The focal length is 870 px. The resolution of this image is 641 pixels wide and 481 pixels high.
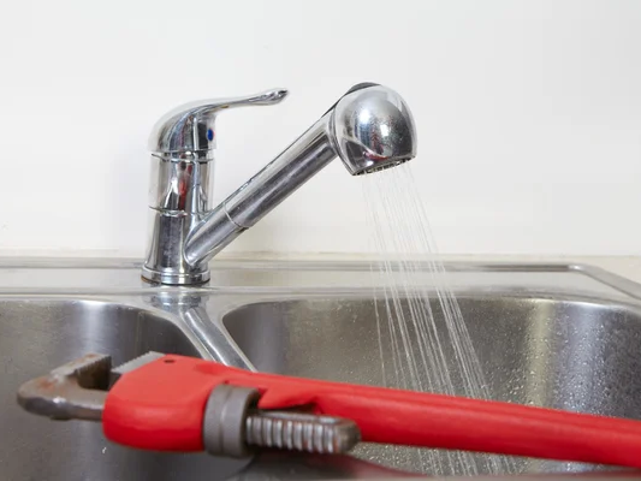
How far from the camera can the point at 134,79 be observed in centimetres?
92

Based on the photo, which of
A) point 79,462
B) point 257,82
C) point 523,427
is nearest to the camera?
point 523,427

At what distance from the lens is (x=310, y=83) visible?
3.16ft

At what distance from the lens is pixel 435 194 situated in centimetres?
100

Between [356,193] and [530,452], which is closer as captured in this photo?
[530,452]

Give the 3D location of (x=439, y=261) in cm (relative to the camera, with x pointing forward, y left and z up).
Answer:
(96, -13, -2)

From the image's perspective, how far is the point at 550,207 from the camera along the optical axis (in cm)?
103

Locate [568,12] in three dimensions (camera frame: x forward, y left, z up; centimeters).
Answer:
(101, -29, 26)

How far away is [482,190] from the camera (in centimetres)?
102

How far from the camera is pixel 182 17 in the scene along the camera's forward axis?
3.03ft

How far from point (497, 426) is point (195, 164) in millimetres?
456

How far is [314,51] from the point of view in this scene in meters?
0.96

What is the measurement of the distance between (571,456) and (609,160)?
2.24 ft

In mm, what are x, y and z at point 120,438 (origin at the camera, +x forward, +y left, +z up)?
(411, 95, -94)

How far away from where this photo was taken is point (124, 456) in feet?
2.42

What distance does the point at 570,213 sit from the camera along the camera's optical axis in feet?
3.42

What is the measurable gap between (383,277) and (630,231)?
346mm

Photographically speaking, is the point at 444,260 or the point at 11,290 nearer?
the point at 11,290

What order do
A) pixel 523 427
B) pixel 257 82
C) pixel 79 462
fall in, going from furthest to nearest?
1. pixel 257 82
2. pixel 79 462
3. pixel 523 427

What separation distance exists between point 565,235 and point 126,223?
52cm

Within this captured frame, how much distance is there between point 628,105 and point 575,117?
69 mm

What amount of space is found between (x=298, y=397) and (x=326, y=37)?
610 mm

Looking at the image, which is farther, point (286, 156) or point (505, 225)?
point (505, 225)
